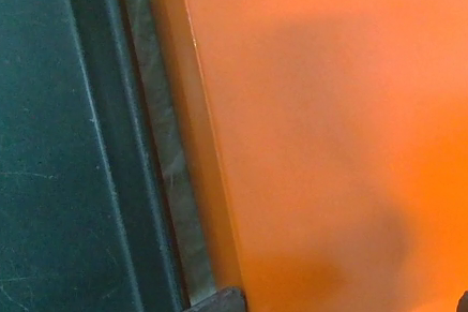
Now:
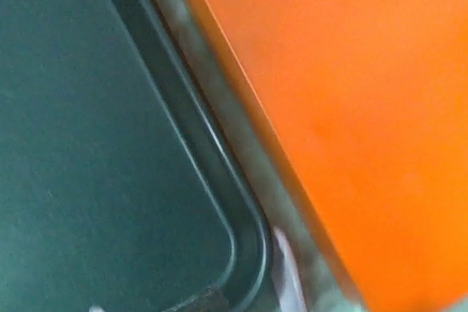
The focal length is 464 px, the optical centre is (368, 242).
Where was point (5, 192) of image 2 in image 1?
out of view
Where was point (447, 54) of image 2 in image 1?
out of view
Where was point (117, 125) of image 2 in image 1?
[68, 279]
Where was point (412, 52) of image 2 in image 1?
out of view
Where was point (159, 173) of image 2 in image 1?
out of view
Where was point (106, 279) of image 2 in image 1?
out of view
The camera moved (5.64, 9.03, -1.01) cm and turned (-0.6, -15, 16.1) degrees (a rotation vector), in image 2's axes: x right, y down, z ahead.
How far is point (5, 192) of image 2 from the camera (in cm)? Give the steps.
In image 1: out of view, so can't triangulate
Depth ~ 19.5 cm
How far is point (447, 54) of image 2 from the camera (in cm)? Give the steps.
In image 1: out of view, so can't triangulate
Depth ~ 18.8 cm
